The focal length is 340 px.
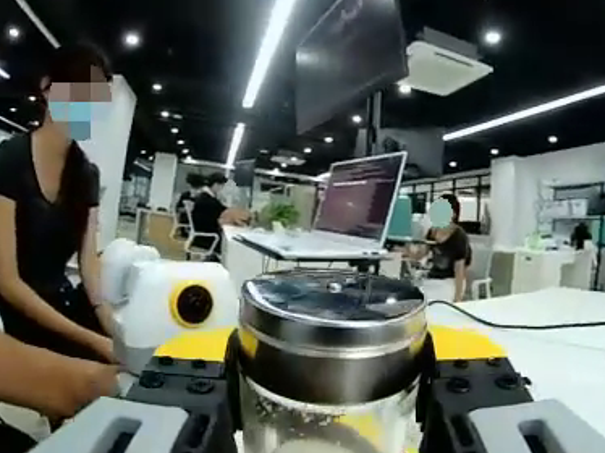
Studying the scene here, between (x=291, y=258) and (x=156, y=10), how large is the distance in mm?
3520

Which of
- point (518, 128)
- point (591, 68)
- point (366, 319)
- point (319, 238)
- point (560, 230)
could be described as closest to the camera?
point (366, 319)

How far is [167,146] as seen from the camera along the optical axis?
5.906 meters

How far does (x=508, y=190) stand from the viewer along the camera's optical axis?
15.484 feet

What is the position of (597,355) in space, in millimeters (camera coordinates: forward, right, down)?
(336, 420, 214)

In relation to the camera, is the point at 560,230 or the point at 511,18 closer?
the point at 511,18

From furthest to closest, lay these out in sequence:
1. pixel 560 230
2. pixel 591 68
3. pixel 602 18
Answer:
1. pixel 560 230
2. pixel 591 68
3. pixel 602 18

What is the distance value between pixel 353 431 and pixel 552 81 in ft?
14.973

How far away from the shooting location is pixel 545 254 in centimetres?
273.6

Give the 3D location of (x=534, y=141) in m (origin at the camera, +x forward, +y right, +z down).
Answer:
(4.486, 3.756, -1.264)

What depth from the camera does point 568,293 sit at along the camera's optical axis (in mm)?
812

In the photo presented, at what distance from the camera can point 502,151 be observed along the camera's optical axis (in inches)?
191.70

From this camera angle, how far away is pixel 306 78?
105.2 cm

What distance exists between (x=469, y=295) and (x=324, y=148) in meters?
3.979

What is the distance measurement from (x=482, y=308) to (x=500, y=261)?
297.1 centimetres

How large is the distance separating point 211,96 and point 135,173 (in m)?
2.182

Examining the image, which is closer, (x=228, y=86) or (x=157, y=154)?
(x=228, y=86)

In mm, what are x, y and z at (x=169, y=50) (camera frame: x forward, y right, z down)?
(3692, -1754, -2153)

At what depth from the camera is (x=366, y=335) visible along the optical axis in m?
0.082

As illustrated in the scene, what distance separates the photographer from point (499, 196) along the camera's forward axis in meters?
4.853

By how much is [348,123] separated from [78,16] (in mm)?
4141

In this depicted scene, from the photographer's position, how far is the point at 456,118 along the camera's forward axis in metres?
4.611

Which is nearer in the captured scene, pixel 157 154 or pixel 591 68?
pixel 591 68
